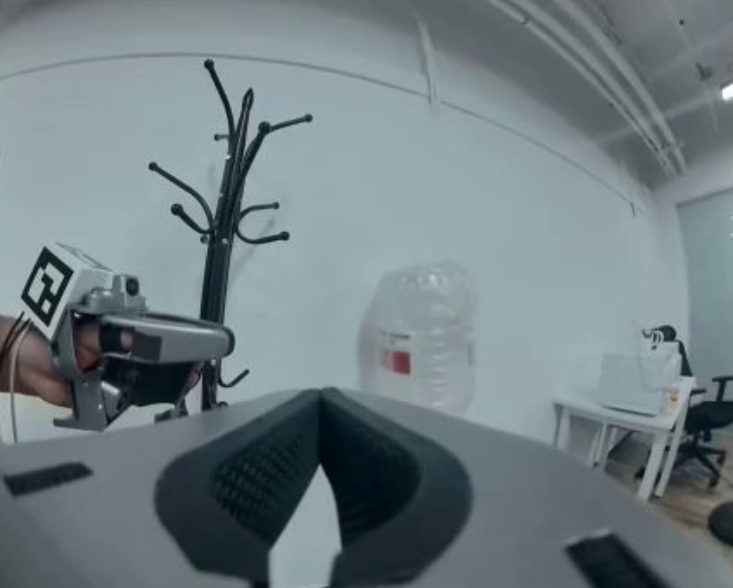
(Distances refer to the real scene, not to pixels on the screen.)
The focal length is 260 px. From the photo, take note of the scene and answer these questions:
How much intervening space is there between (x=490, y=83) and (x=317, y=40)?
3.403 feet

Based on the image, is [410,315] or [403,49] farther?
[403,49]

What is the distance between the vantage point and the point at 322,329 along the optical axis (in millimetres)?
794

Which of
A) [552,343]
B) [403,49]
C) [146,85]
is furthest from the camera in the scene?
[552,343]

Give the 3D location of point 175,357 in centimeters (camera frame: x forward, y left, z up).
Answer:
(16.8, 14.5, -5.4)

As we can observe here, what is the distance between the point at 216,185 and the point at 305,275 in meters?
0.408

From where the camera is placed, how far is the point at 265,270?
73.3 centimetres

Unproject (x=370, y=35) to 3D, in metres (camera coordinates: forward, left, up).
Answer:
(0.932, -0.082, 1.250)

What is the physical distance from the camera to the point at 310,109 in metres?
0.800

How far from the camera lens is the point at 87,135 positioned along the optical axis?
1.614ft

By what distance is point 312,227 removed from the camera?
79.0 cm

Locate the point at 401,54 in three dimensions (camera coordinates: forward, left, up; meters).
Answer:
(0.988, -0.228, 1.155)

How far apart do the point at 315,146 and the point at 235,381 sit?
806 millimetres

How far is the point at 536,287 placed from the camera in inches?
47.66

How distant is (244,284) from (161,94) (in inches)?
31.59

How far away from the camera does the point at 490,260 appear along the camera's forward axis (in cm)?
108.0

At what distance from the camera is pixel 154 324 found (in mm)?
161

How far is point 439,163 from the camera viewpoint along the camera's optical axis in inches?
39.46

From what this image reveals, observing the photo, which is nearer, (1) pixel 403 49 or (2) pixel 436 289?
(2) pixel 436 289

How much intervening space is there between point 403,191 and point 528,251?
719 millimetres

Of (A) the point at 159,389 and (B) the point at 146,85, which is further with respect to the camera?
(B) the point at 146,85

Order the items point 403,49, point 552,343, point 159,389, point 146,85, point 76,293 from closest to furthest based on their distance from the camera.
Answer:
point 76,293, point 159,389, point 146,85, point 403,49, point 552,343

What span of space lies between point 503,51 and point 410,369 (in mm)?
2220
